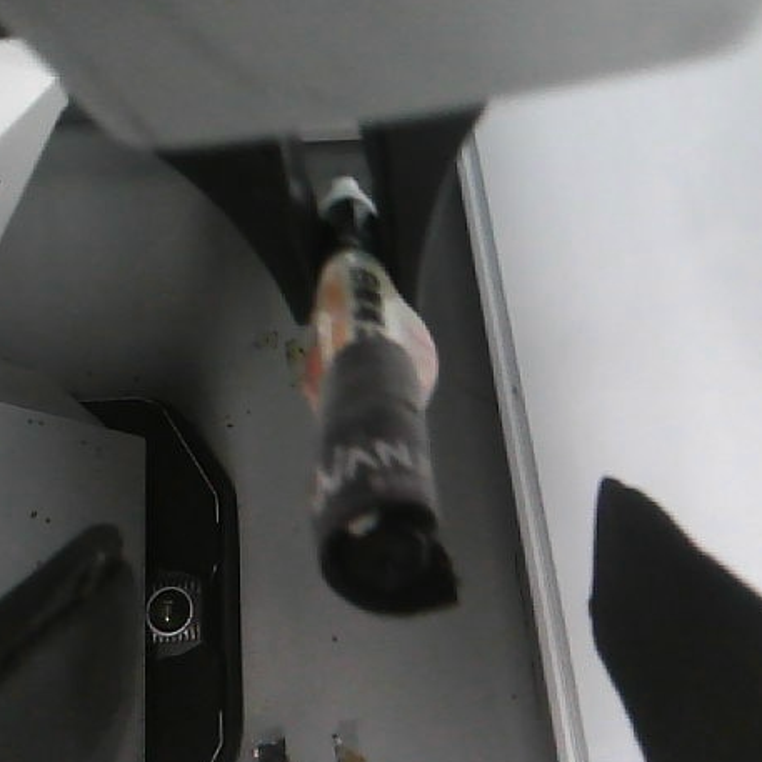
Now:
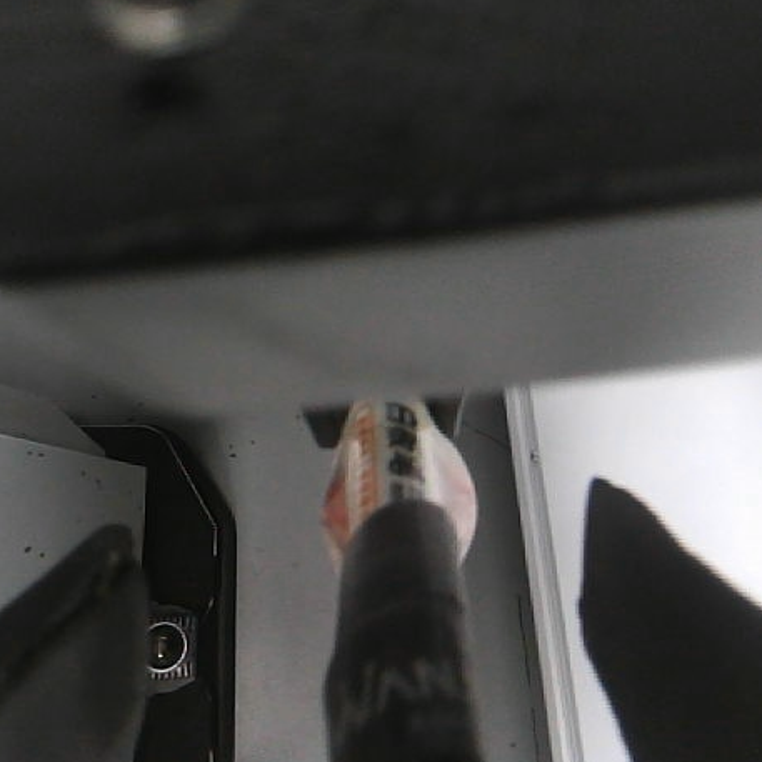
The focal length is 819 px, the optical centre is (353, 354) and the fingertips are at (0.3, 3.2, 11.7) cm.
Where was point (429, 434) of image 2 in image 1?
[393, 300]
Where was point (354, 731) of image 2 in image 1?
[327, 495]
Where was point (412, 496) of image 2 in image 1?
[374, 335]
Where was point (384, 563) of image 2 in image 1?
[349, 381]
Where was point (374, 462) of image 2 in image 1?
[341, 314]
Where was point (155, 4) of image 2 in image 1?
out of view
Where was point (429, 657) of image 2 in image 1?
[387, 439]
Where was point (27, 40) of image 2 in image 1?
out of view
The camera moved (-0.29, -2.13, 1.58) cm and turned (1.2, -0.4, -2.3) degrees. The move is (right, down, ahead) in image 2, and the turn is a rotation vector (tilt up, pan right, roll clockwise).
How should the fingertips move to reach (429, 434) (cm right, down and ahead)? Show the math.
In image 1: (393, 300)
Lens distortion: small
With the camera's turn undone = (393, 300) rotated by (-1.2, 0.4, 2.3) degrees = (400, 319)
Shift in y = 319 - 434 = -115 px
Pixels from centre = 319 - 354 = -35 px
Depth = (focal length * move down - pixels from centre * move ahead) / shift = (819 * (-2.13) - (-35) * 1.58) / (-115) = (-1744.47 - (-55.3)) / (-115) = -1689.17 / (-115) = 14.7 cm
Right of the camera = (x - centre x) * depth / focal length = (429 - 353) * 14.7 / 819 = 1.4 cm
Down from the camera = (y - centre y) * depth / focal length = (434 - 354) * 14.7 / 819 = 1.4 cm
From the fingertips = (right, down, depth) - fingertips = (1.4, 1.4, 14.7) - (0.3, 3.2, 11.7) = (1.1, -1.8, 3.0) cm
Would the fingertips close on that exact spot? no
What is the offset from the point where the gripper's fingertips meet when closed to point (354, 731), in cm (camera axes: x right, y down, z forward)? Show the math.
In image 1: (327, 495)
Lens distortion: small
With the camera's turn undone = (327, 495) rotated by (-1.2, 0.4, 2.3) degrees = (327, 512)
Shift in y = 512 - 731 = -219 px
Pixels from centre = 512 - 354 = 158 px
Depth = (focal length * move down - pixels from centre * move ahead) / shift = (819 * (-2.13) - 158 * 1.58) / (-219) = (-1744.47 - 249.64) / (-219) = -1994.11 / (-219) = 9.1 cm
Right of the camera = (x - centre x) * depth / focal length = (354 - 353) * 9.1 / 819 = 0.0 cm
Down from the camera = (y - centre y) * depth / focal length = (731 - 354) * 9.1 / 819 = 4.2 cm
From the fingertips = (right, down, depth) - fingertips = (0.0, 4.2, 9.1) - (0.3, 3.2, 11.7) = (-0.3, 1.0, -2.6) cm
Would the fingertips close on that exact spot? maybe
